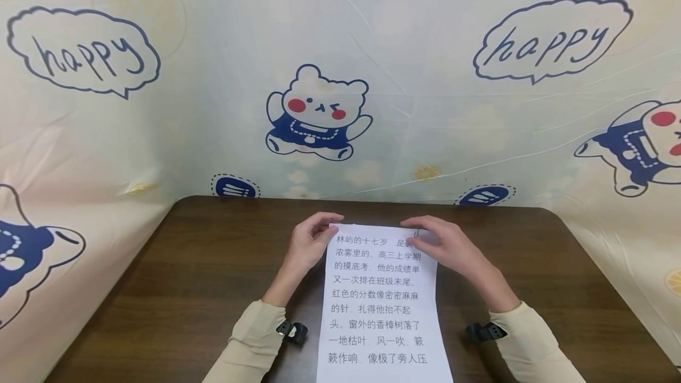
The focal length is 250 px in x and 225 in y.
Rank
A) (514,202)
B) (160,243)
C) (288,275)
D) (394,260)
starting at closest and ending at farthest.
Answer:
(288,275), (394,260), (160,243), (514,202)

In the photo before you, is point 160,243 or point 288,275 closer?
point 288,275

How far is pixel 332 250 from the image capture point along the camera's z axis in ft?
1.534

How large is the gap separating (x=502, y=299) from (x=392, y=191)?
0.346m

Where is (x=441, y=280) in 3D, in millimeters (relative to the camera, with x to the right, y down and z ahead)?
(186, 201, 510)

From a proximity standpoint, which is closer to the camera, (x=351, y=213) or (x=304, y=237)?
(x=304, y=237)

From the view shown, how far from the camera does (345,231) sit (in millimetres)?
474

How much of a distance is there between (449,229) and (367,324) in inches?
9.23

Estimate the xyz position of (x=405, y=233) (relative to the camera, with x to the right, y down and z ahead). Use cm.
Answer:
(10.6, 9.0, 47.9)

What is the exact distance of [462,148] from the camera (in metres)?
0.501

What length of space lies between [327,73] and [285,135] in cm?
15.8

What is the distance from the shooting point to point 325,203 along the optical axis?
0.698m

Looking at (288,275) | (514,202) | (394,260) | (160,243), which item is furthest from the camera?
(514,202)

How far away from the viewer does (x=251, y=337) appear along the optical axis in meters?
0.322

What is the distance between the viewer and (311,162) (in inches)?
21.32

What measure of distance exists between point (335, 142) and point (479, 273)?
34.8 centimetres

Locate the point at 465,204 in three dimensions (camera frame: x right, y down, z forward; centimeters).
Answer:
(31.9, 4.2, 68.6)

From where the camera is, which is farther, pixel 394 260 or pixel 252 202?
pixel 252 202

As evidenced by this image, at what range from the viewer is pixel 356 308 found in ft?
1.475

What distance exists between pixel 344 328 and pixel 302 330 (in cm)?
7.8

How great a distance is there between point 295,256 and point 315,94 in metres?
0.291

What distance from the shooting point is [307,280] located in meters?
0.535

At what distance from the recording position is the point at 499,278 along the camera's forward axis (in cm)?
37.1
